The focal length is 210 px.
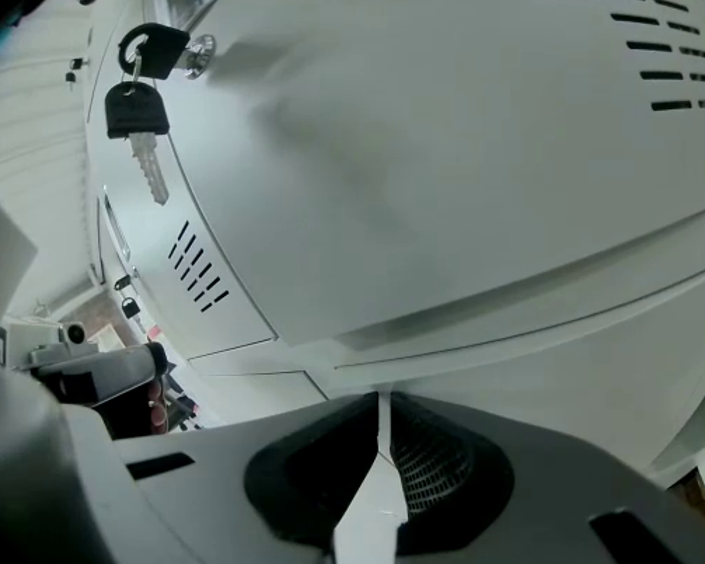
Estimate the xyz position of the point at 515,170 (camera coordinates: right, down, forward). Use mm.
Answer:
(43, -31, 44)

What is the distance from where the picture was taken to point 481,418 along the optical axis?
6.1 cm

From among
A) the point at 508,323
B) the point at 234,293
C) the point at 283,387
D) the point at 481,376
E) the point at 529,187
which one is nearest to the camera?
the point at 529,187

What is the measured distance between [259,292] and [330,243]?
0.05 m

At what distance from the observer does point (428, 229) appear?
60 mm

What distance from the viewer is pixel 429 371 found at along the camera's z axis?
4.36 inches

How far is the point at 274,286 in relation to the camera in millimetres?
92

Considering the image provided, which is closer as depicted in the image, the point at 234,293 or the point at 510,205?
the point at 510,205

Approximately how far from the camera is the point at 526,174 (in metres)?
0.04

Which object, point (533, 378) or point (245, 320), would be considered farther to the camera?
point (245, 320)

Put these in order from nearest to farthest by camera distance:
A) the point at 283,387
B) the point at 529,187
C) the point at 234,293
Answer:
the point at 529,187, the point at 234,293, the point at 283,387

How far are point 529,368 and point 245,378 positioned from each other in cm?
23.7

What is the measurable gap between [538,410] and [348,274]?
0.13 m

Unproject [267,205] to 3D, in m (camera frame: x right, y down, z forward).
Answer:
(-0.032, -0.028, 0.076)

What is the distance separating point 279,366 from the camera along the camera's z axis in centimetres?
15.6

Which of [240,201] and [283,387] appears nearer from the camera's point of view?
[240,201]

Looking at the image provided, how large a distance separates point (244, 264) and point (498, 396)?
0.16 m

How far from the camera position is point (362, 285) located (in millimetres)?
76

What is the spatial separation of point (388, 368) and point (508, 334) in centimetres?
6.9

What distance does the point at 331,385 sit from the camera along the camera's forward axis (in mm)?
138

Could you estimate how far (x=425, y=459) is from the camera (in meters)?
0.07

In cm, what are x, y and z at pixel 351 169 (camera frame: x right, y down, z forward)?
(-0.1, -3.4, 6.0)
